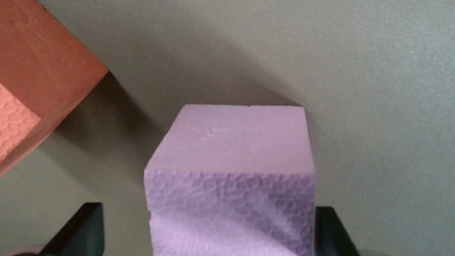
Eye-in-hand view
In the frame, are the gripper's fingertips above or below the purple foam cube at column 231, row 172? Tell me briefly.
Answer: In the frame, the gripper's fingertips are below the purple foam cube at column 231, row 172.
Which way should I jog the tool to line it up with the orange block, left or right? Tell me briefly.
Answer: Looks like left.
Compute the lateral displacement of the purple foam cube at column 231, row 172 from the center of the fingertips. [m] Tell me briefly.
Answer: Approximately 0.010 metres to the right.
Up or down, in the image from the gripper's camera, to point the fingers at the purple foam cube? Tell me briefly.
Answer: Head up to aim at the purple foam cube.
